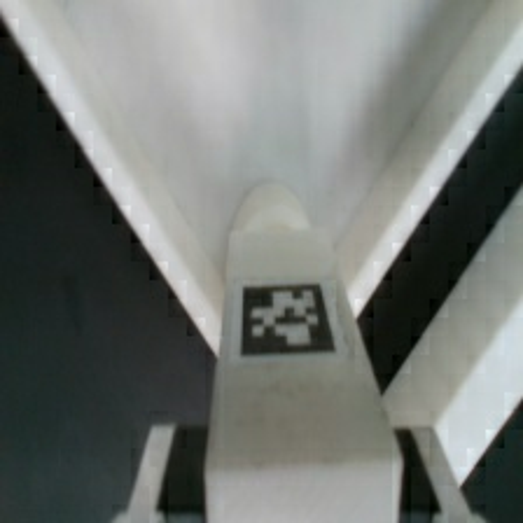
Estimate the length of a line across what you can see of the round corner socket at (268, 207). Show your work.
Physical size ≈ 2.4 cm
Opposite edges: (241, 207), (302, 207)
Size in pixels = 302 - 241 = 61 px
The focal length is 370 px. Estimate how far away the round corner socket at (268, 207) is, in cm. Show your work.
Distance = focal length · physical size / size in pixels = 370 · 2.4 / 61 = 14.6 cm
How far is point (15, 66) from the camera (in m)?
0.136
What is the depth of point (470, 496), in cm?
18.4
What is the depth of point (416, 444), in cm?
7.8
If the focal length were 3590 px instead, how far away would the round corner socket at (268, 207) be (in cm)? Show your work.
Distance = focal length · physical size / size in pixels = 3590 · 2.4 / 61 = 141.2 cm
